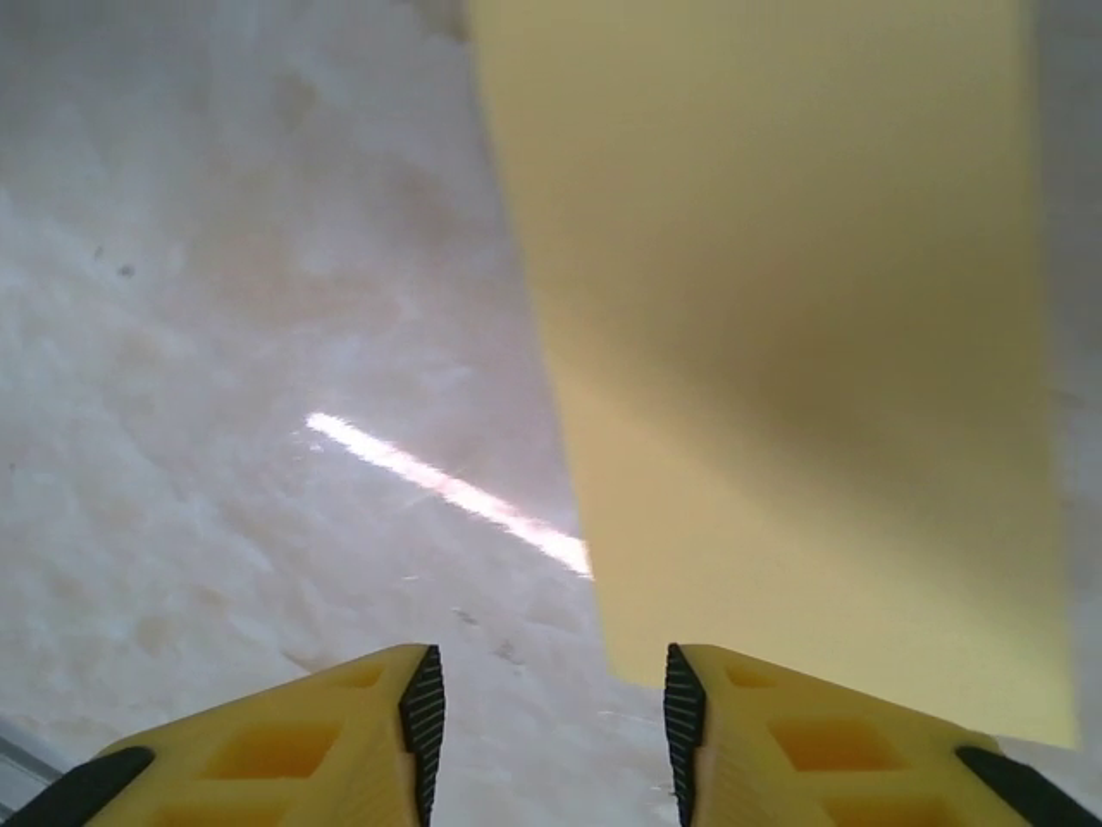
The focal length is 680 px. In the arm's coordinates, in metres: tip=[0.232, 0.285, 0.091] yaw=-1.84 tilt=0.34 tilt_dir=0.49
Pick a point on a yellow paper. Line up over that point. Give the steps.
Yellow paper: pixel (775, 205)
Where the gripper would land: (631, 494)
Gap right in the image ≈ 0.031 m
Gap up in the image ≈ 0.071 m
Image right, in the arm's axes = (cos(yaw), sin(yaw)) = (cos(-1.84), sin(-1.84)) = (-0.266, -0.964)
Image up, in the arm's axes = (-sin(yaw), cos(yaw)) = (0.964, -0.266)
Move = gap right * image right + gap up * image up = 0.031 * (-0.266, -0.964) + 0.071 * (0.964, -0.266) = (0.060, -0.049) m
Target = tip + move = (0.232, 0.285) + (0.060, -0.049) = (0.292, 0.236) m
Distance to move = sqrt(0.060^2 + (-0.049)^2) = 0.077 m
Lined up before moving (within 0.02 m)? 0.077 >= 0.02, so no
